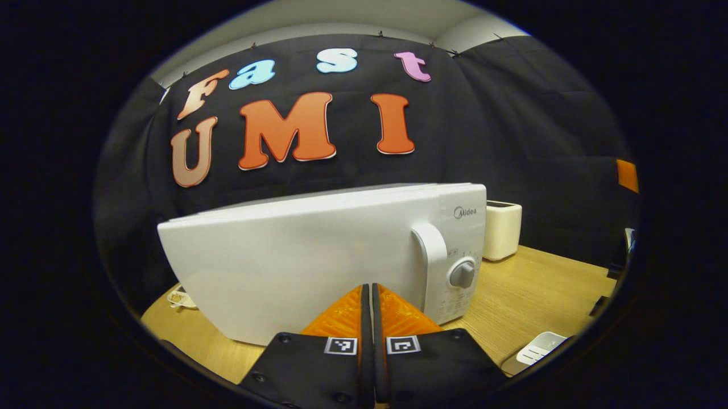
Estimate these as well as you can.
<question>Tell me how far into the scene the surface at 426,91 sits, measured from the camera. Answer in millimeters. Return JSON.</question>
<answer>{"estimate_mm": 671}</answer>
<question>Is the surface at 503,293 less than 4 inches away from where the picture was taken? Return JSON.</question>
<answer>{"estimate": false}</answer>
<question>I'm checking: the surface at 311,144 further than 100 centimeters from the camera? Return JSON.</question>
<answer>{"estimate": false}</answer>
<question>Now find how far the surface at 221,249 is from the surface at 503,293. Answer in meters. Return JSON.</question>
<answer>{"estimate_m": 0.471}</answer>
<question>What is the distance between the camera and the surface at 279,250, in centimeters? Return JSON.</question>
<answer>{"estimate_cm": 13.4}</answer>
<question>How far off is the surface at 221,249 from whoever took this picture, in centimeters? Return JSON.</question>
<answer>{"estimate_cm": 12.4}</answer>
